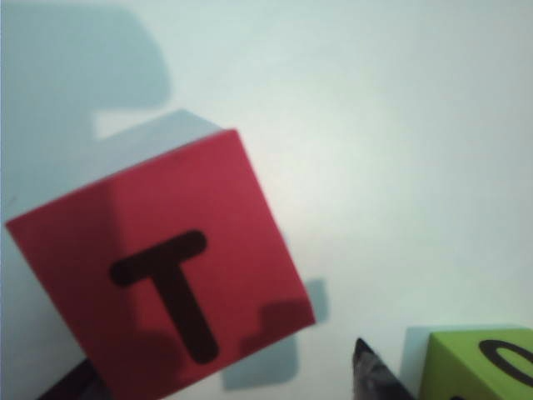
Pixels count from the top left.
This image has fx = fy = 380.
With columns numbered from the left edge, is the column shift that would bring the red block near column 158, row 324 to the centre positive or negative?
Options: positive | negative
positive

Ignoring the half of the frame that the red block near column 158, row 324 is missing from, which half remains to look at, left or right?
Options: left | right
left

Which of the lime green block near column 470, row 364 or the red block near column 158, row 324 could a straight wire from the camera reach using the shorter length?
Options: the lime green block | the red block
the red block

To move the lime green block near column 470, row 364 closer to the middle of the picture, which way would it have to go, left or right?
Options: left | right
left

